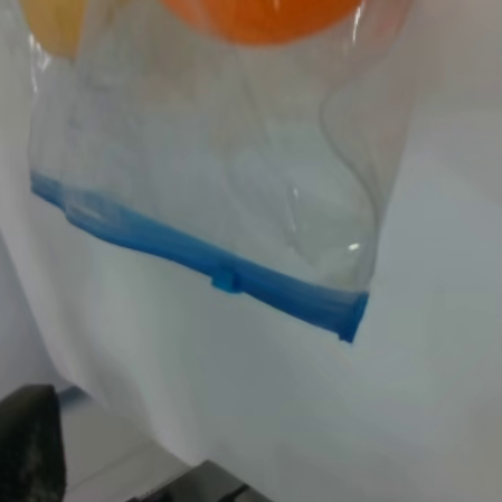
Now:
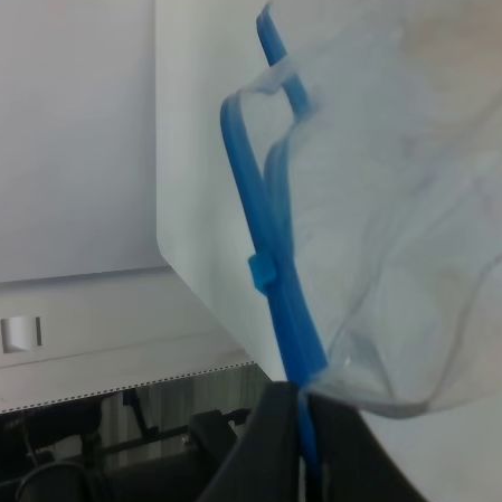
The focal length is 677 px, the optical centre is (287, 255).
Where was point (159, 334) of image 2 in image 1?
[112, 463]
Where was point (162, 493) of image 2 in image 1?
out of view
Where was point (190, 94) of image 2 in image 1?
[18, 226]
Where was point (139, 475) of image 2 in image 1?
out of view
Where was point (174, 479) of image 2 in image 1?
out of view
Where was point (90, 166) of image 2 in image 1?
out of view
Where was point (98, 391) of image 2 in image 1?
out of view
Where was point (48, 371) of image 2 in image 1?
out of view
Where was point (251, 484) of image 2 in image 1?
on the gripper
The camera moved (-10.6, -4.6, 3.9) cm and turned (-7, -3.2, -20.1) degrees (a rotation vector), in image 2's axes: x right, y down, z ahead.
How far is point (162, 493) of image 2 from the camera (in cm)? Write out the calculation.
Same point in image 1: out of view, so can't triangulate
Estimated depth ≈ 56.4 cm
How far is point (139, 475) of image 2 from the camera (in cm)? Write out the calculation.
Same point in image 1: out of view, so can't triangulate
Estimated depth ≈ 57.8 cm
